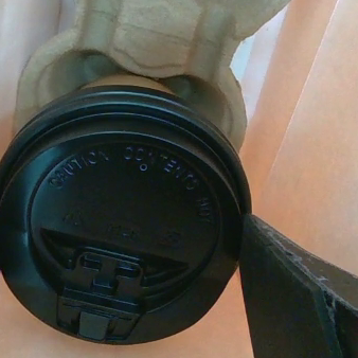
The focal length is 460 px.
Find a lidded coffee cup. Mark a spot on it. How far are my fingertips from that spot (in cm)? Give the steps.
Where the fingertips would meet: pixel (121, 224), depth ≈ 14.9 cm
Lidded coffee cup: pixel (119, 222), depth ≈ 13.7 cm
Ahead = object depth − fingertip depth = 13.7 − 14.9 = -1.2 cm
Right of the fingertips ≈ 0.0 cm
Down from the fingertips ≈ -0.2 cm
Total distance = √(ahead² + right² + down²) = √((-1.2)² + 0.0² + (-0.2)²) = 1.2 cm
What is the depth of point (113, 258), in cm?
14.0
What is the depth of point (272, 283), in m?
0.11
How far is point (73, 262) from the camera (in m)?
0.14
